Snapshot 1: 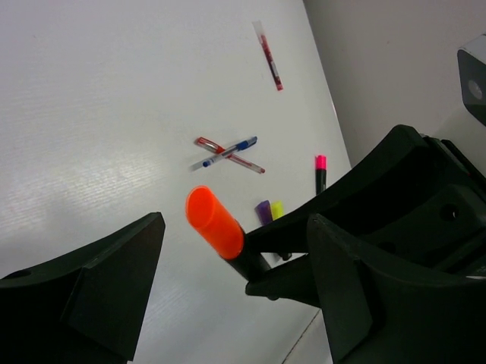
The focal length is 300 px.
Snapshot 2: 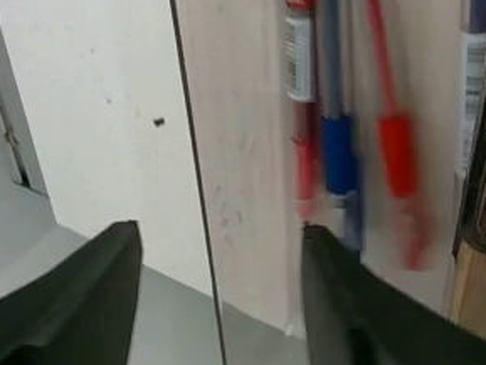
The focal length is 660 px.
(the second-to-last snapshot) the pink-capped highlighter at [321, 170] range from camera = 66.8 centimetres.
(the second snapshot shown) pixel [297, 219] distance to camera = 26.3 centimetres.
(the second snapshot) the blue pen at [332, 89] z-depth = 21.4 centimetres.
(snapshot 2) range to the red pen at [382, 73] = 20.7 centimetres.
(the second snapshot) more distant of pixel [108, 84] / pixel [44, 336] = Pixel [108, 84].
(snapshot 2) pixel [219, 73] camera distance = 18.7 centimetres.
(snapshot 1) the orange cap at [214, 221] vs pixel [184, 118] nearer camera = The orange cap at [214, 221].
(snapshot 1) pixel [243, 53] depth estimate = 54.3 centimetres.
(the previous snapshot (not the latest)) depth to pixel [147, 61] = 39.4 centimetres.
